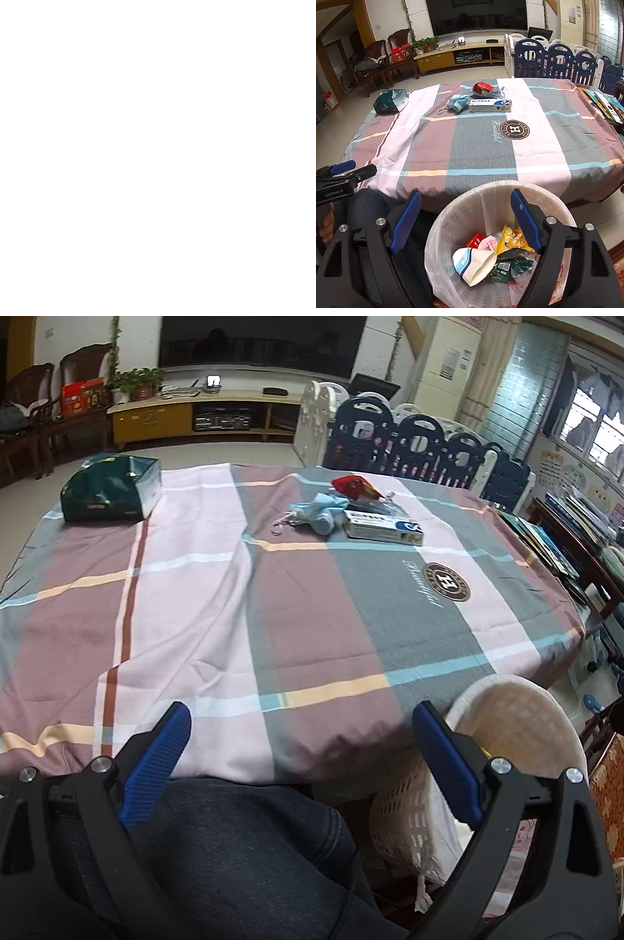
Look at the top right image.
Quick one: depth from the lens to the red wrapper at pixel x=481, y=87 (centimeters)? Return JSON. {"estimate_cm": 45.8}
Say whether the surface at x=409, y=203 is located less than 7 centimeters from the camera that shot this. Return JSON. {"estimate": false}
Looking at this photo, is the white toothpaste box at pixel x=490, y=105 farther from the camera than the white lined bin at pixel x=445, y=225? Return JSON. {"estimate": true}
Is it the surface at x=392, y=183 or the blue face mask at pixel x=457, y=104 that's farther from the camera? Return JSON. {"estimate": "blue face mask at pixel x=457, y=104"}
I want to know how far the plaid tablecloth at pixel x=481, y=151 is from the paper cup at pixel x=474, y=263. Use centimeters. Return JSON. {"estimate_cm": 25.8}
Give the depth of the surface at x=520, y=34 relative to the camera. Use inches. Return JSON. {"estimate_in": 60.1}
